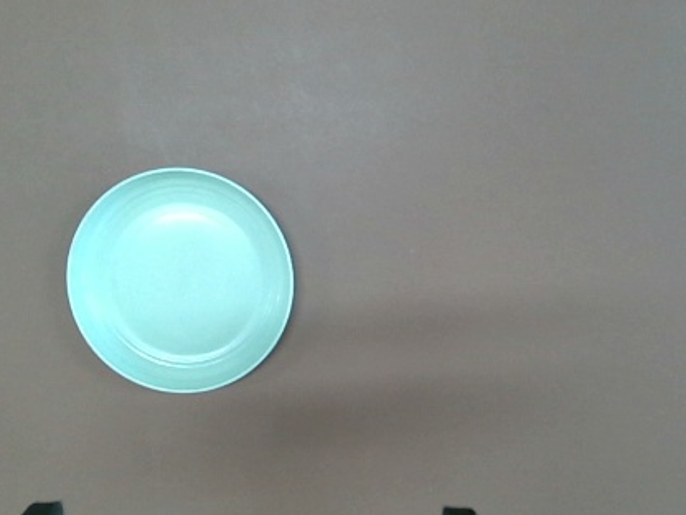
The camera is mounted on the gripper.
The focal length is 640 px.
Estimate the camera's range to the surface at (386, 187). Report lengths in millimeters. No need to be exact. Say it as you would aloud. Five hundred seventy-one millimetres
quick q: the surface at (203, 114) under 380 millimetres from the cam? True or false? False
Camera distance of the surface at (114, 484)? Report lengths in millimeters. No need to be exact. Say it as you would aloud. Five hundred eighty-eight millimetres
